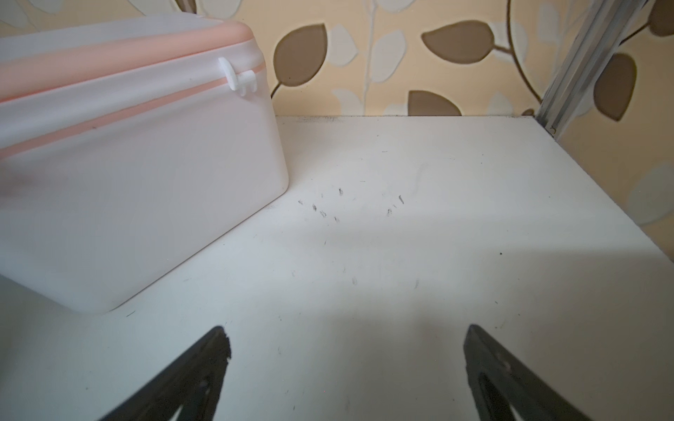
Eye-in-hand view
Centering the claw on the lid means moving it 14.1cm to the left and 10.2cm up.
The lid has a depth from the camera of 13.6cm.
